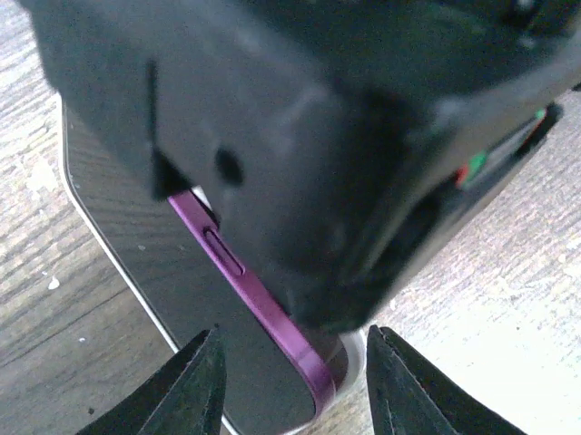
Relative to the camera, the surface at (107, 361) sits at a depth of 0.156 meters.
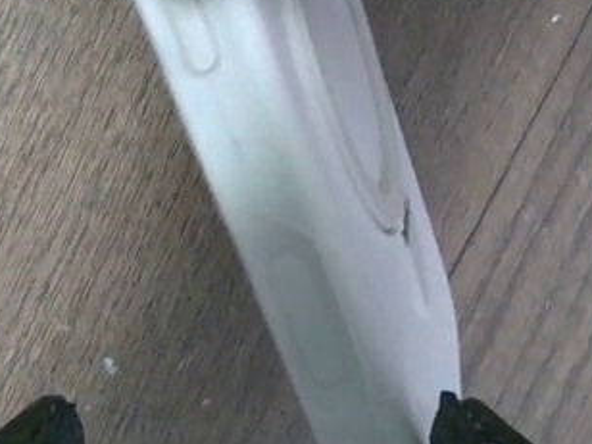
Relative to the camera, the surface at (2, 258) sits at a depth of 0.153 meters.
